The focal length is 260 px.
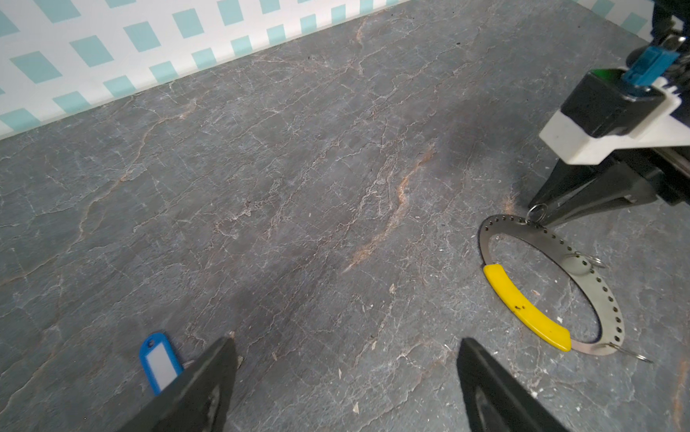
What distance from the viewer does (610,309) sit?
231 mm

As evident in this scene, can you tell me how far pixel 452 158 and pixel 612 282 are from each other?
0.595 feet

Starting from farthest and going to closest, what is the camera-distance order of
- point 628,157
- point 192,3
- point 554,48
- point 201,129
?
point 554,48 → point 192,3 → point 201,129 → point 628,157

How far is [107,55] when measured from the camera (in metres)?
0.333

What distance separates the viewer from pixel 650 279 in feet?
0.803

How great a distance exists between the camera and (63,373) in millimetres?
208

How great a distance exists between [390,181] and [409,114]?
0.337ft

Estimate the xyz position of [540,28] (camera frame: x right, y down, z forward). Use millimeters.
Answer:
(329, -295, 426)

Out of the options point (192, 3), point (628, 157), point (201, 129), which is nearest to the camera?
point (628, 157)

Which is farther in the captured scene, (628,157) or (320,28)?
(320,28)

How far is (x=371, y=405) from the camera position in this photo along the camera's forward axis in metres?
0.201

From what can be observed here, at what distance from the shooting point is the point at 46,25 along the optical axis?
0.287 meters

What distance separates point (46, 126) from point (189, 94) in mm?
170

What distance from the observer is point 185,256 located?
0.249 meters

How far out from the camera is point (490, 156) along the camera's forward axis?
30.5cm

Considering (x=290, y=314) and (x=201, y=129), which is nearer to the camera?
(x=290, y=314)

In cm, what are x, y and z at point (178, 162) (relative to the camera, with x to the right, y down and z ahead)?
(-19.0, -5.7, 29.6)

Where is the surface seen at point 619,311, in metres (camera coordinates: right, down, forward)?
(0.239, 0.078, 0.230)

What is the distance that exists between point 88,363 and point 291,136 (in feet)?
0.863

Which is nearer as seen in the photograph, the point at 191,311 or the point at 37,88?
the point at 191,311

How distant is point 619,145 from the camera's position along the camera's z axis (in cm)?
16.2

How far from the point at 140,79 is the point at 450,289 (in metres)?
0.483

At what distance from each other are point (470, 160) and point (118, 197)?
15.38 inches
